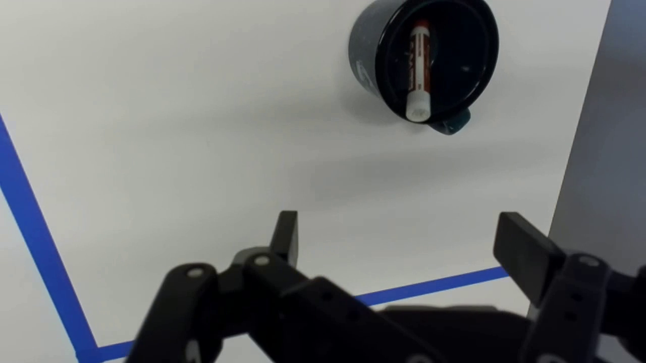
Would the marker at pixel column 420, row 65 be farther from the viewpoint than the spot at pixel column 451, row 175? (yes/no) No
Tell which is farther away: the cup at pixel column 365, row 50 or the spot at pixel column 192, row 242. The spot at pixel column 192, row 242
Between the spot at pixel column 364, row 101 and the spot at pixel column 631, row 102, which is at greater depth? The spot at pixel column 631, row 102
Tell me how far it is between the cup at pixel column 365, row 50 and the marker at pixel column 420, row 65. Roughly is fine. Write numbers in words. Forty-seven millimetres
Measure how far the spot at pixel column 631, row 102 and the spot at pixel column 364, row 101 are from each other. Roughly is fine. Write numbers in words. One thousand twenty-four millimetres
